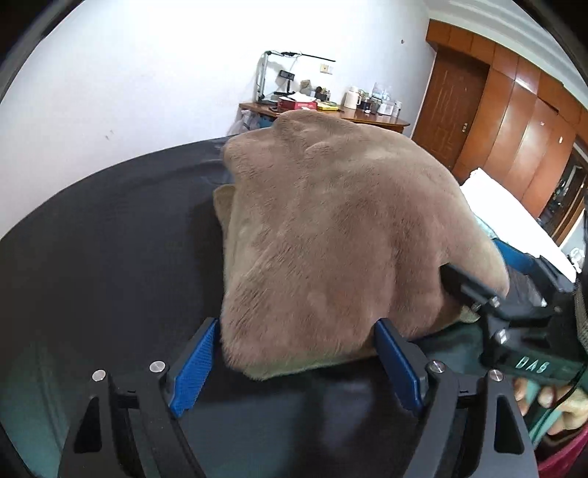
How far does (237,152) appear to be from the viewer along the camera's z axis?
0.632 feet

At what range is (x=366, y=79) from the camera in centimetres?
179.4

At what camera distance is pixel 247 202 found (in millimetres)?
153

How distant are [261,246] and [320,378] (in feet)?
0.34

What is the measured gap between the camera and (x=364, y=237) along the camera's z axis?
0.12 m

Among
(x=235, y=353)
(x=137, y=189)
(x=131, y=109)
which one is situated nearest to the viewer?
(x=235, y=353)

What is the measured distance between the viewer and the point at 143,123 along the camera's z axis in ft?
3.24

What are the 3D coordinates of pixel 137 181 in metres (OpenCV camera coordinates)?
(-0.272, -0.128, 0.294)

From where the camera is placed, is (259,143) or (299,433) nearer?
(299,433)

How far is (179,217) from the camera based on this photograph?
24.7 cm

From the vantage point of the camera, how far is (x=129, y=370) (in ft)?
0.39

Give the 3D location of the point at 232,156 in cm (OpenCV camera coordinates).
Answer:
(-6.1, -9.4, 19.1)

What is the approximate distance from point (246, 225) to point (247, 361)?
0.275 feet

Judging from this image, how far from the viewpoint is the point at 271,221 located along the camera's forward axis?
0.14 metres

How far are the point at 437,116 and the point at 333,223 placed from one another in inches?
145.54

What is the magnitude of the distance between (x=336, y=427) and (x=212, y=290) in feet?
0.49

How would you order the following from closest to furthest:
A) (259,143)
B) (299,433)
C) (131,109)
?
(299,433)
(259,143)
(131,109)

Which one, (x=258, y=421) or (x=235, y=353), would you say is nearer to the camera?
(x=235, y=353)

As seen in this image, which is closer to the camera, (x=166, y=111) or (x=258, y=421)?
(x=258, y=421)

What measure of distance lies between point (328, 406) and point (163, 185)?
13.96 inches

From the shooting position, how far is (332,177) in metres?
0.16

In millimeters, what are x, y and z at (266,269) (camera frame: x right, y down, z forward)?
(-16, 7, 112)

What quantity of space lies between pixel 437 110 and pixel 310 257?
12.272 ft
